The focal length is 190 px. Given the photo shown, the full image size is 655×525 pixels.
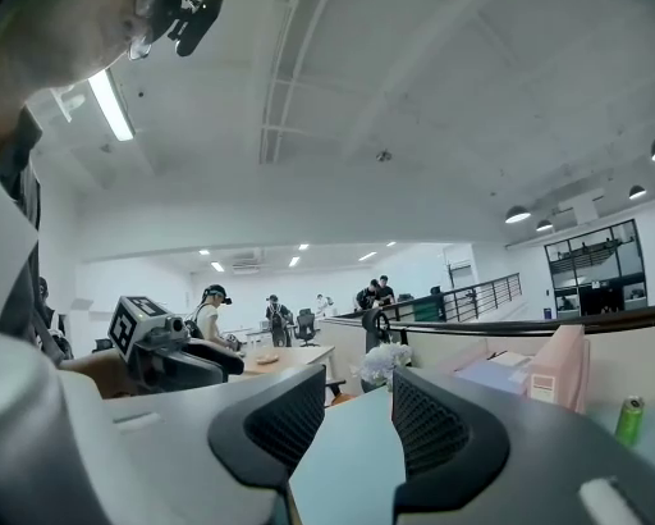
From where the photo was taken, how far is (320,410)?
0.090 metres

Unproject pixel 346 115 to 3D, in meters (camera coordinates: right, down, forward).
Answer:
(0.188, -1.958, 2.235)

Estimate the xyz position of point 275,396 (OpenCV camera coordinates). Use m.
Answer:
(-0.022, 0.052, 0.066)

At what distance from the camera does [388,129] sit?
2.460m

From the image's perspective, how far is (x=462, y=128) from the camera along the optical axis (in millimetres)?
2252

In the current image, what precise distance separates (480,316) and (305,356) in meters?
4.590

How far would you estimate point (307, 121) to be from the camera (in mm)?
2280

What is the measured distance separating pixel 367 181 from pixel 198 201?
103.69 inches

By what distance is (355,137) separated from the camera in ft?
8.439

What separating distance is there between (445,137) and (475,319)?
411.9 centimetres

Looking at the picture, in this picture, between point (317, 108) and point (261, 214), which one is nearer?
point (317, 108)

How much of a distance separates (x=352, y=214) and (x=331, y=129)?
131.7 cm

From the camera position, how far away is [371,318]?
1083 mm

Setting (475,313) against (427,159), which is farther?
(475,313)

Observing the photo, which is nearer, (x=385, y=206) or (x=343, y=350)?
(x=343, y=350)

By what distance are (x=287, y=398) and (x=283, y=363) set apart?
180.3cm

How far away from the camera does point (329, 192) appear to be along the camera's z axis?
3.014 meters

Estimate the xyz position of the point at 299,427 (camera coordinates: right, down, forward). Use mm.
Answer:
(-15, 76, 73)

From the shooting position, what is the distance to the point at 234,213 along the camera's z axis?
8.460 ft

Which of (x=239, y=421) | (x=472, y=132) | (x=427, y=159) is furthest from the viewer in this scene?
(x=427, y=159)

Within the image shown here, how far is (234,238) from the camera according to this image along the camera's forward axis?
2.522 meters

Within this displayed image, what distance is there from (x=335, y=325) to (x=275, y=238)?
4.836ft

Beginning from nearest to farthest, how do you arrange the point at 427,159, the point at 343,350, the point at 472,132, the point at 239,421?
the point at 239,421 < the point at 343,350 < the point at 472,132 < the point at 427,159
